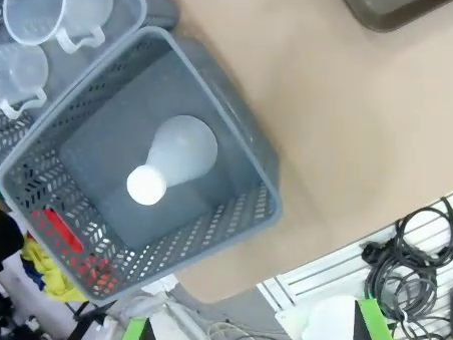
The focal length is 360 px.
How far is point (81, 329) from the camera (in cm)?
183.2
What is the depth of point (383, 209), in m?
0.45
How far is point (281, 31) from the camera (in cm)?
38.1
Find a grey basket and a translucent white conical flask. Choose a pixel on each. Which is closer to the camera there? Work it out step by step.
Grey basket: at (69, 171), depth ≈ 53.1 cm
Translucent white conical flask: at (182, 153), depth ≈ 40.1 cm
Compare the depths: 40.1 < 53.1
Closer to the camera: translucent white conical flask
